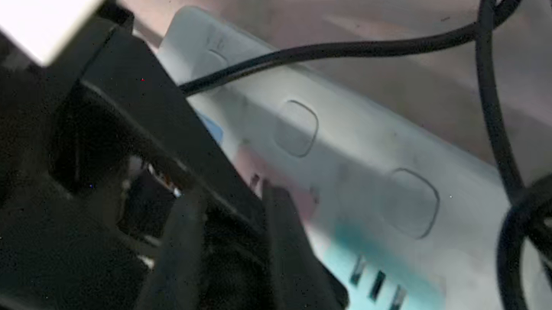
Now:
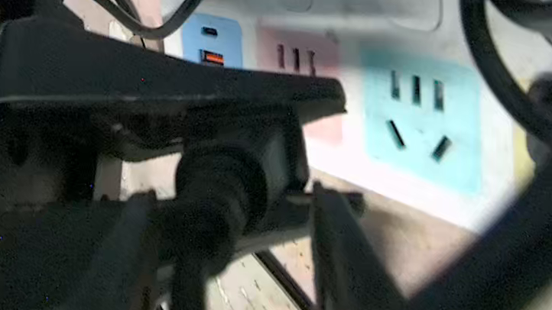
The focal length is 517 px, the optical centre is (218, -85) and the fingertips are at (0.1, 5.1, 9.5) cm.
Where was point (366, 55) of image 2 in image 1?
[341, 228]
